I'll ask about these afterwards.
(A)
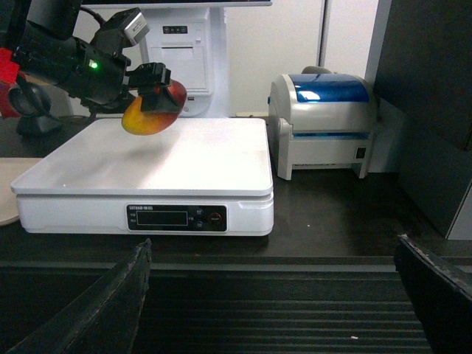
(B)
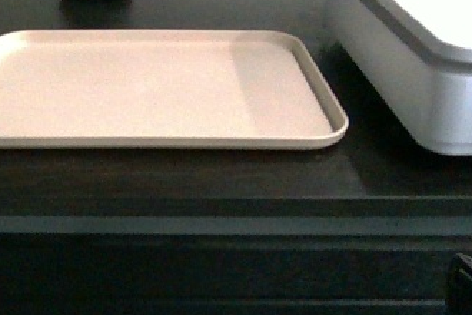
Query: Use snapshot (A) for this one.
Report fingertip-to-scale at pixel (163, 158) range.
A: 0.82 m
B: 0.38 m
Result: B
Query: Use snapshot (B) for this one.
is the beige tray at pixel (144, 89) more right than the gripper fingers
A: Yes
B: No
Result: B
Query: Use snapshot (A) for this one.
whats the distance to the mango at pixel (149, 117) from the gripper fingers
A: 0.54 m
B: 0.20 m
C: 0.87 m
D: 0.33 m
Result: D
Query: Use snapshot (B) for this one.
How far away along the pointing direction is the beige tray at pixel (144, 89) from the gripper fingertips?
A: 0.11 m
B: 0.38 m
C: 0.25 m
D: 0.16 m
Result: B
